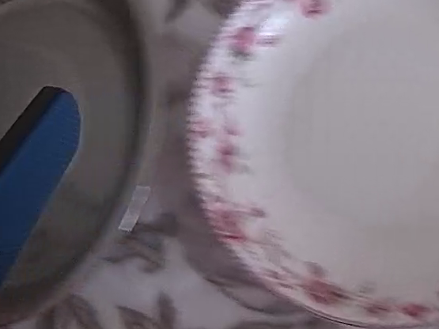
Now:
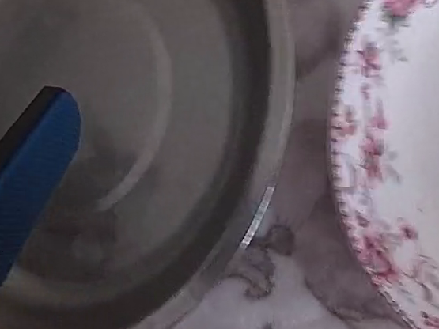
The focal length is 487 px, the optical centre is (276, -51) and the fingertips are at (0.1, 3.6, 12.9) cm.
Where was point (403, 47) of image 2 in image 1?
[250, 76]
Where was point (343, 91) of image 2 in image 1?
[197, 106]
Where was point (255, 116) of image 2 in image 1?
[138, 134]
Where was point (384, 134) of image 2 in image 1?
[236, 139]
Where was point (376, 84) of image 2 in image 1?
[227, 102]
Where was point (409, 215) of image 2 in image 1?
[258, 199]
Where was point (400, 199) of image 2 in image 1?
[251, 187]
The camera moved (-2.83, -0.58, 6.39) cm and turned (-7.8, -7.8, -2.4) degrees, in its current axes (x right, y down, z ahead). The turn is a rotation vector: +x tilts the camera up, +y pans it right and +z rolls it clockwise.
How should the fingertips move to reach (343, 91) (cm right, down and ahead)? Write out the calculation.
In image 1: (197, 106)
Lens distortion: too large to triangulate
Depth ≈ 14.6 cm
Right of the camera ≈ 2.1 cm
Down from the camera ≈ 4.4 cm
From the fingertips = (right, down, depth) - fingertips = (2.1, 4.4, 14.6) - (0.1, 3.6, 12.9) = (2.0, 0.8, 1.7) cm
Is that point where the fingertips would close? maybe
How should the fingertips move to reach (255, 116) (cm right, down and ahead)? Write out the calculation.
In image 1: (138, 134)
Lens distortion: too large to triangulate
Depth ≈ 16.4 cm
Right of the camera ≈ -0.8 cm
Down from the camera ≈ 5.9 cm
From the fingertips = (right, down, depth) - fingertips = (-0.8, 5.9, 16.4) - (0.1, 3.6, 12.9) = (-0.9, 2.3, 3.5) cm
Is that point where the fingertips would close? no
